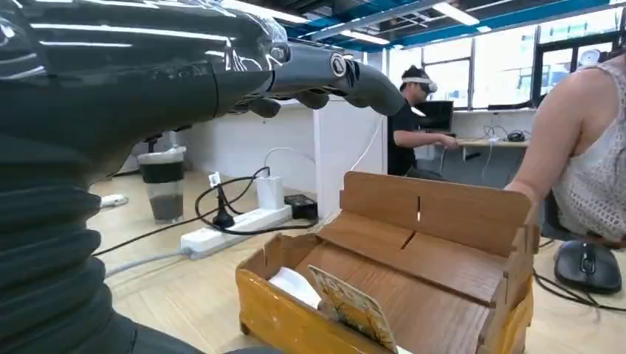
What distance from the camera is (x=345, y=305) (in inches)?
7.42

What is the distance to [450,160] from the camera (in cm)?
199.5

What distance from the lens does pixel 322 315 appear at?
0.22 meters

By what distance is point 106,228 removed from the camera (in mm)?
639

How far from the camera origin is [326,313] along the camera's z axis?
8.64 inches
